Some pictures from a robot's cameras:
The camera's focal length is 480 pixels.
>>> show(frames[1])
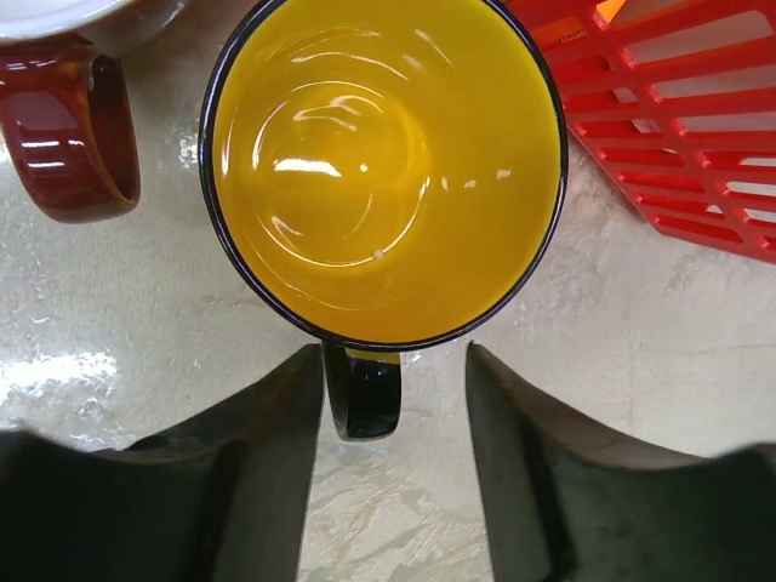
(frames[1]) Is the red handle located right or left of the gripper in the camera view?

left

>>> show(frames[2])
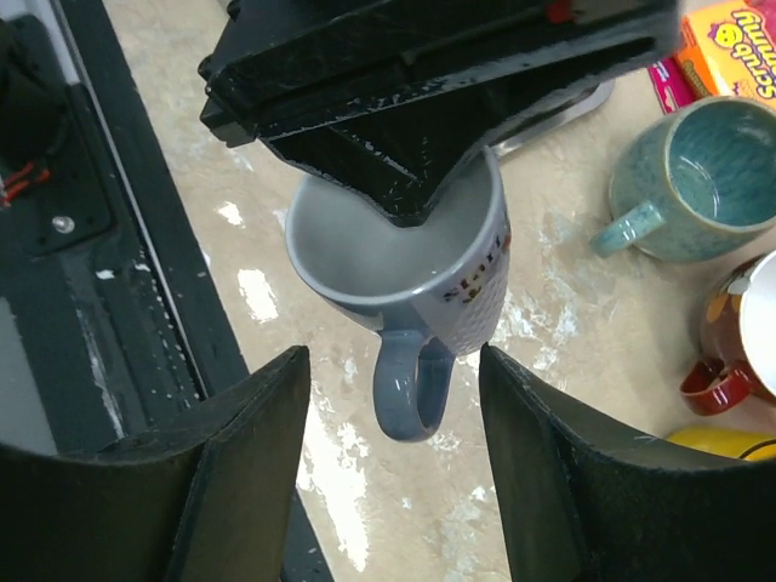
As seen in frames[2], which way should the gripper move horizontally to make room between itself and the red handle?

left

